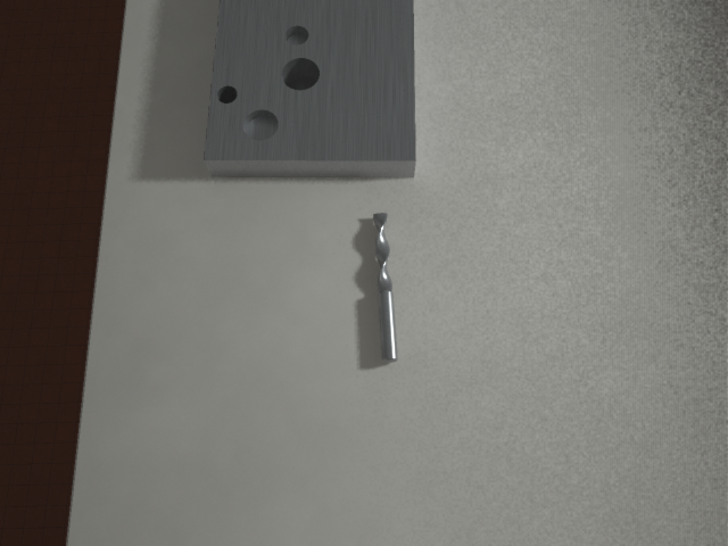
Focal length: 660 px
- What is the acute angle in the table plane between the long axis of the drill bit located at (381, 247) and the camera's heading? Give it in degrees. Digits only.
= 0
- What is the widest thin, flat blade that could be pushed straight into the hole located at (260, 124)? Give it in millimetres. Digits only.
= 24
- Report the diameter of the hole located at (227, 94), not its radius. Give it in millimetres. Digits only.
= 14
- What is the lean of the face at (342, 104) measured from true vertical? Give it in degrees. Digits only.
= 90
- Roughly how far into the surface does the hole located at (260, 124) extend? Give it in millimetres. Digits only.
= 8
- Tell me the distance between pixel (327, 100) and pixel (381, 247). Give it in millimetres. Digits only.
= 112
